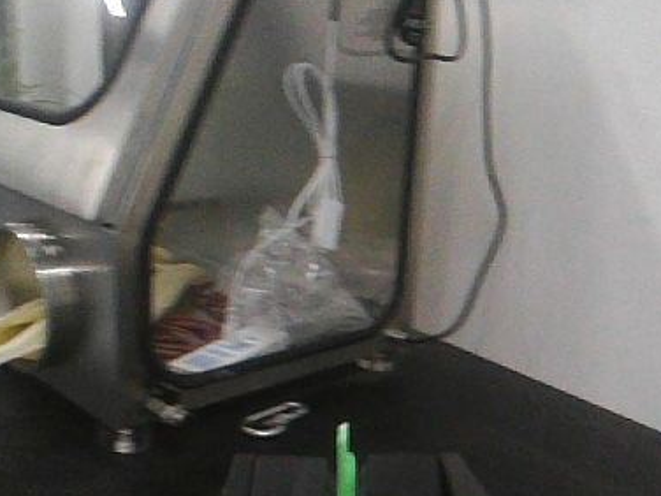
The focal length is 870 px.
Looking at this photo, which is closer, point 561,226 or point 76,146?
point 76,146

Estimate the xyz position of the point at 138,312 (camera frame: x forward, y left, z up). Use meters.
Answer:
(0.766, 0.169, -0.057)

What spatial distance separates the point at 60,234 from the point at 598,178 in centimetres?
64.6

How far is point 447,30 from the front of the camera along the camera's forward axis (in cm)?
117.1

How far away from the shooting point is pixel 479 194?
1.220 m

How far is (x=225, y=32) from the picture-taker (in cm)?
76.8

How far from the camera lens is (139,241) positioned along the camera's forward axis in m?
0.748

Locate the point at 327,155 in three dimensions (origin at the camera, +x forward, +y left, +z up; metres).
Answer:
(0.953, 0.003, 0.100)

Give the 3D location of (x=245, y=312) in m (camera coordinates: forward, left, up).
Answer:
(0.934, 0.092, -0.070)

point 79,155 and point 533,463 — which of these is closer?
point 79,155

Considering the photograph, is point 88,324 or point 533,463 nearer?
point 88,324

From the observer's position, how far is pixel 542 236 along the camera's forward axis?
3.765 feet

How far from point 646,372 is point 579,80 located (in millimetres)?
369

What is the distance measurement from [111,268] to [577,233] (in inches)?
24.41

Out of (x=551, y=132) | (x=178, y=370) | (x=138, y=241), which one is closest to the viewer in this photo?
(x=138, y=241)

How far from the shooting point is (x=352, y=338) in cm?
100.6

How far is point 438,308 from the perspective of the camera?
1304 mm

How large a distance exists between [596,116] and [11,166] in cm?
67.3

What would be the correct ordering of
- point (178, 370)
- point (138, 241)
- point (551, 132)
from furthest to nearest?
1. point (551, 132)
2. point (178, 370)
3. point (138, 241)

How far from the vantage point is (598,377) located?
3.630 feet

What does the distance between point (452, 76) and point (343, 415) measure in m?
0.529

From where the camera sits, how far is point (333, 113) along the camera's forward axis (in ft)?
3.090

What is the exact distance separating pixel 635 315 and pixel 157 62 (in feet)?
2.132
